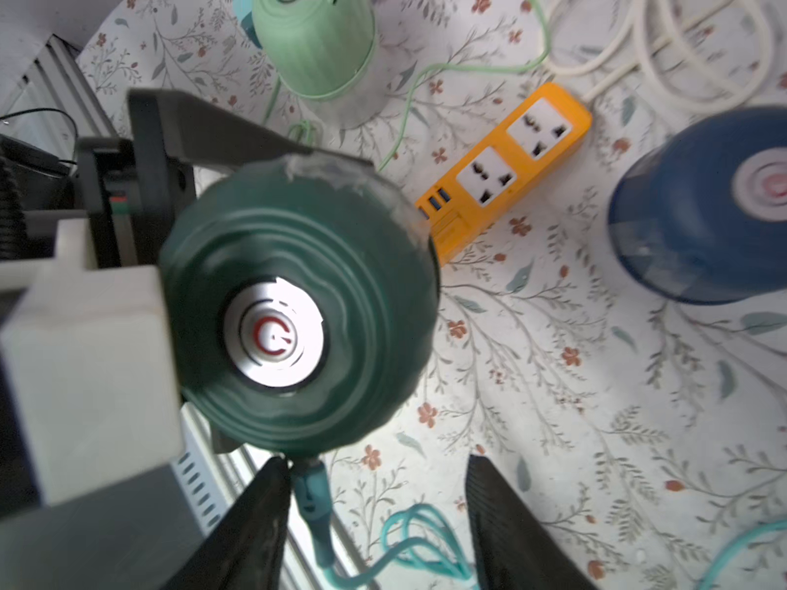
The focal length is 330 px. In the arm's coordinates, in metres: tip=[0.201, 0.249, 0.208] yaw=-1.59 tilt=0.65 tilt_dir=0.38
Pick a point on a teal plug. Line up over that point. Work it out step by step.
Teal plug: pixel (311, 493)
Spot straight below the gripper: (445, 383)
Offset right in the image ≈ -0.019 m
Offset up in the image ≈ -0.004 m
Image right, in the arm's axes = (cos(yaw), sin(yaw)) = (cos(-1.59), sin(-1.59)) = (-0.019, -1.000)
Image up, in the arm's axes = (-sin(yaw), cos(yaw)) = (1.000, -0.019)
Move = offset right × image right + offset up × image up = -0.019 × (-0.019, -1.000) + (-0.004) × (1.000, -0.019) = (-0.004, 0.019) m
Goal = tip + move = (0.201, 0.249) + (-0.004, 0.019) = (0.197, 0.268) m
Length of the move = √((-0.004)² + 0.019²) = 0.019 m
Already lined up (within 0.02 m)? 0.019 < 0.02, so yes
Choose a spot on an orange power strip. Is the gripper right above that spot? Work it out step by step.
Orange power strip: pixel (508, 168)
Spot straight below the gripper: (445, 383)
Offset right in the image ≈ 0.054 m
Offset up in the image ≈ 0.158 m
Image right, in the arm's axes = (cos(yaw), sin(yaw)) = (cos(-1.59), sin(-1.59)) = (-0.019, -1.000)
Image up, in the arm's axes = (-sin(yaw), cos(yaw)) = (1.000, -0.019)
Move = offset right × image right + offset up × image up = 0.054 × (-0.019, -1.000) + 0.158 × (1.000, -0.019) = (0.157, -0.057) m
Goal = tip + move = (0.201, 0.249) + (0.157, -0.057) = (0.358, 0.192) m
Length of the move = √(0.157² + (-0.057)²) = 0.167 m
Lined up (within 0.02 m)? 0.167 ≥ 0.02, so no
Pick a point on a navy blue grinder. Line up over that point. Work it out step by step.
Navy blue grinder: pixel (738, 204)
Spot straight below the gripper: (445, 383)
Offset right in the image ≈ 0.140 m
Offset up in the image ≈ 0.093 m
Image right, in the arm's axes = (cos(yaw), sin(yaw)) = (cos(-1.59), sin(-1.59)) = (-0.019, -1.000)
Image up, in the arm's axes = (-sin(yaw), cos(yaw)) = (1.000, -0.019)
Move = offset right × image right + offset up × image up = 0.140 × (-0.019, -1.000) + 0.093 × (1.000, -0.019) = (0.090, -0.142) m
Goal = tip + move = (0.201, 0.249) + (0.090, -0.142) = (0.291, 0.107) m
Length of the move = √(0.090² + (-0.142)²) = 0.168 m
Already lined up (within 0.02 m)? 0.168 ≥ 0.02, so no
